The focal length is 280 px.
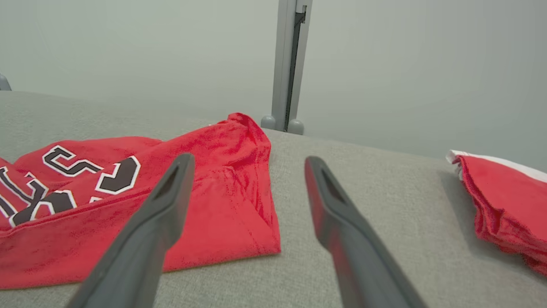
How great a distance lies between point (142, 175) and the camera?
9.56 inches

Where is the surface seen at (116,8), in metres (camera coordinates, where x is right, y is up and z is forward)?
(-0.386, 0.357, 0.650)

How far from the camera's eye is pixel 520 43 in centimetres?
51.1

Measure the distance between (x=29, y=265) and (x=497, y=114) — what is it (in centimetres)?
75.6

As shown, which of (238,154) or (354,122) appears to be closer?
(238,154)

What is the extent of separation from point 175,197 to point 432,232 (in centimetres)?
26.0

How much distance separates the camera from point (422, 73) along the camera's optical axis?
22.66 inches

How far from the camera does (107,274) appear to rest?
0.195ft

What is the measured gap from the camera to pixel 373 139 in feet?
2.223

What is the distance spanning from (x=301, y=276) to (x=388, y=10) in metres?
0.515

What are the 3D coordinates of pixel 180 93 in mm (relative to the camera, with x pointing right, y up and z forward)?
(-249, 163, 736)

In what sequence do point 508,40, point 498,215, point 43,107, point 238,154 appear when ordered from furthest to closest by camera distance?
point 508,40, point 43,107, point 238,154, point 498,215

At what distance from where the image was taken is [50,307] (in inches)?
7.09

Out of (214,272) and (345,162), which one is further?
(345,162)

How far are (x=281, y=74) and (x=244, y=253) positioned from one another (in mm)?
504

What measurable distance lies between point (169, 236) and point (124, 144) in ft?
0.816

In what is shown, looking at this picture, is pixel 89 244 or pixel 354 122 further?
pixel 354 122

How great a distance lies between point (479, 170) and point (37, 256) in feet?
1.315

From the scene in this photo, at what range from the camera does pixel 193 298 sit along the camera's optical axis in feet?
0.640

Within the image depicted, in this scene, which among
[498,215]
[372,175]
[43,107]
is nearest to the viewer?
[498,215]

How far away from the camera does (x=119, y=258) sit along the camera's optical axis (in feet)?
0.207

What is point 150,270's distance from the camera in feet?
0.220

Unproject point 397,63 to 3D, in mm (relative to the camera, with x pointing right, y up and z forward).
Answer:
(247, 183, 576)
